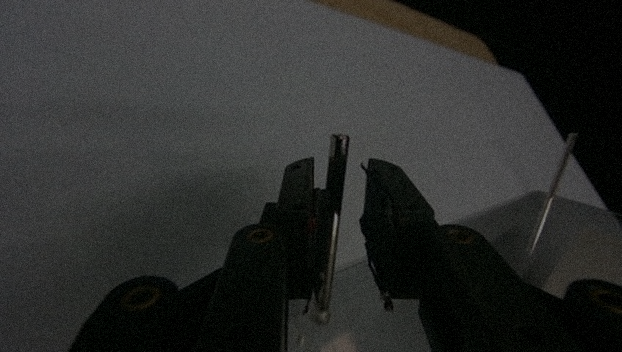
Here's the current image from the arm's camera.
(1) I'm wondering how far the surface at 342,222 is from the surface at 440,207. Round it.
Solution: Approx. 9 cm.
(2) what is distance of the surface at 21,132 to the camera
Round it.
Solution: Approx. 10 cm.
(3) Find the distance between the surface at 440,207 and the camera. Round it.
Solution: Approx. 22 cm.
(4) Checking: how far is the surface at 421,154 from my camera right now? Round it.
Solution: Approx. 23 cm.
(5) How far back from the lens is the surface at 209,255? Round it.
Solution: Approx. 12 cm.
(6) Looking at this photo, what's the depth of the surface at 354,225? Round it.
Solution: Approx. 16 cm.
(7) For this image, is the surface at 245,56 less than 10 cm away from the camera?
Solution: No.
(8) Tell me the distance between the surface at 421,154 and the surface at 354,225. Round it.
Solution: Approx. 10 cm.
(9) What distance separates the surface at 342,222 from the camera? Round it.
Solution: Approx. 16 cm.
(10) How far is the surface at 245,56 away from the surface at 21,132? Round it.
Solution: Approx. 11 cm.
